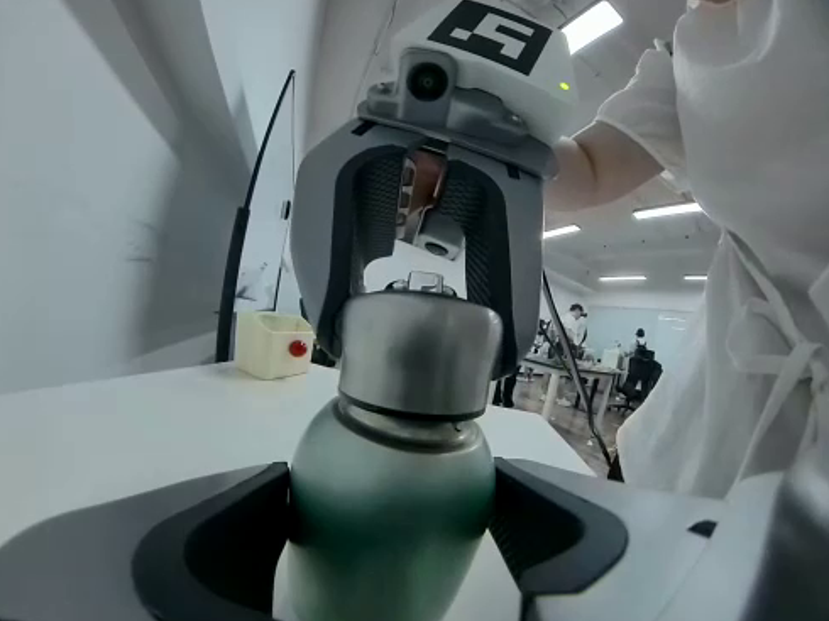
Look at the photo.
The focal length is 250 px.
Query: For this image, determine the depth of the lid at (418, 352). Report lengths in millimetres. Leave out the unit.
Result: 74
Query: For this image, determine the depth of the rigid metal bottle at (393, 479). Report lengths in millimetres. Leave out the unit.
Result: 71
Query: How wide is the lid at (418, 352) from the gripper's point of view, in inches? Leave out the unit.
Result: 2.0
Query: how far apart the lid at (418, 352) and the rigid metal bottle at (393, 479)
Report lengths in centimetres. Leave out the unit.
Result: 3.9
